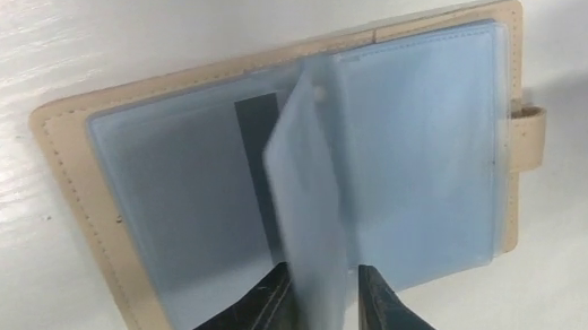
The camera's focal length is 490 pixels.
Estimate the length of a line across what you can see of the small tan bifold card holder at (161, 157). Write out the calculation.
Actual span ≈ 17.2 cm
Opposite edges: (83, 231), (544, 116)
Span in pixels = √((544 − 83)² + (231 − 116)²) = 475 px
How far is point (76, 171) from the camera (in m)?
0.142
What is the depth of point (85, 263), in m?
0.156
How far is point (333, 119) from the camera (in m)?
0.163
